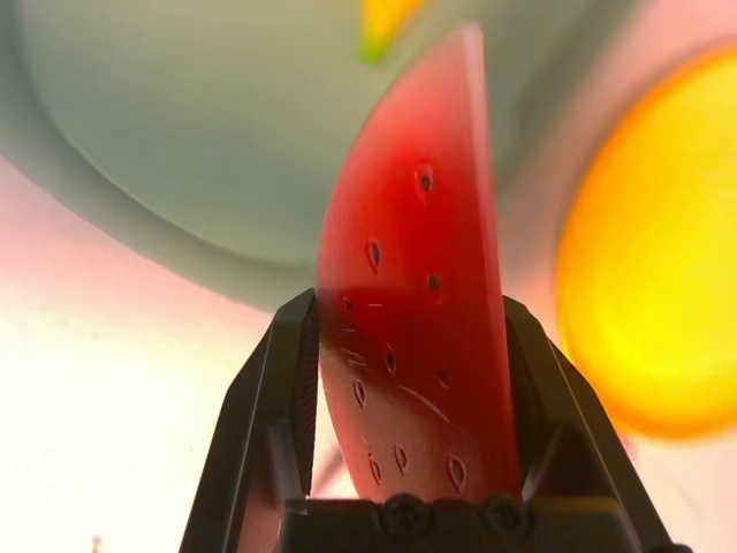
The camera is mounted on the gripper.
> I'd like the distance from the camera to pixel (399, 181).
8.6 cm.
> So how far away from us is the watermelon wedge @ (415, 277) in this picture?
8.9 cm.
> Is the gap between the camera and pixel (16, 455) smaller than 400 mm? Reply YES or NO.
YES.
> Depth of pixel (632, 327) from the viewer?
22.7 cm.
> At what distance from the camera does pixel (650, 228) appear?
21.6 cm.
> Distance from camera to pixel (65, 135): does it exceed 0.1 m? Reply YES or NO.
YES.
